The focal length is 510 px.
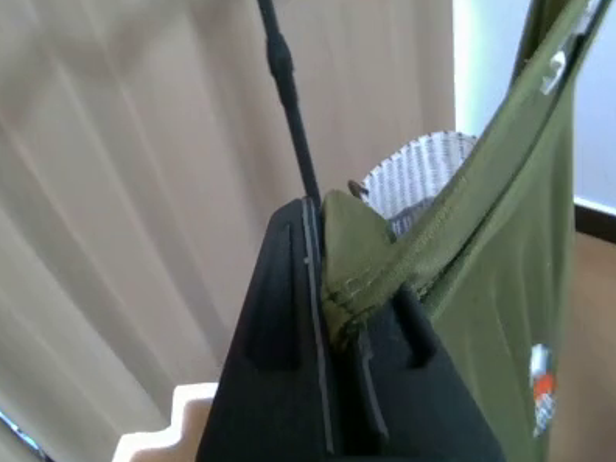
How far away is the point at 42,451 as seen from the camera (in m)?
0.947

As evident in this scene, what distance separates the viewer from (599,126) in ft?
4.200

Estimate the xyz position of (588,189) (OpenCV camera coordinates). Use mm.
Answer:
(736, -111, 1391)

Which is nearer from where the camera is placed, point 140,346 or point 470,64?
point 140,346

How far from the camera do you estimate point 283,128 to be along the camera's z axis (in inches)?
42.10

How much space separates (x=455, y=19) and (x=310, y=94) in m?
0.513

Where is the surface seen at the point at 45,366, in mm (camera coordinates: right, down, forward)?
(-489, 251, 919)

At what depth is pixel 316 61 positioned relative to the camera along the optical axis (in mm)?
1079

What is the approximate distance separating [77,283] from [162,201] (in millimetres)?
214

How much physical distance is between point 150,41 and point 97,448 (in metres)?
0.835

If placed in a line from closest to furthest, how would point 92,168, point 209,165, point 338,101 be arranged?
point 92,168
point 209,165
point 338,101

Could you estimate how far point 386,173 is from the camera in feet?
3.505

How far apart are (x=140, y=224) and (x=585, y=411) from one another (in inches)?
37.59

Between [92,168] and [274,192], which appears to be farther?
[274,192]

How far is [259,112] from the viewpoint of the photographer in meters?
1.012

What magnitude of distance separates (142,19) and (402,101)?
0.729 meters

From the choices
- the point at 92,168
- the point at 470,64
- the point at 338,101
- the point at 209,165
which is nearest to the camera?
the point at 92,168

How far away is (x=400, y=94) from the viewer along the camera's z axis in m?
1.315

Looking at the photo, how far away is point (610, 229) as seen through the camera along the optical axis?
1401mm

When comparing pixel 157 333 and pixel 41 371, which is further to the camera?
pixel 157 333

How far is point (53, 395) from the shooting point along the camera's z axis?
94.5 centimetres

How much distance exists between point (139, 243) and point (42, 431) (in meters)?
0.405

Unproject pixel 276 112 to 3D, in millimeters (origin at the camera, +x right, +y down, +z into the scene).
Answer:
(-68, -240, 1042)
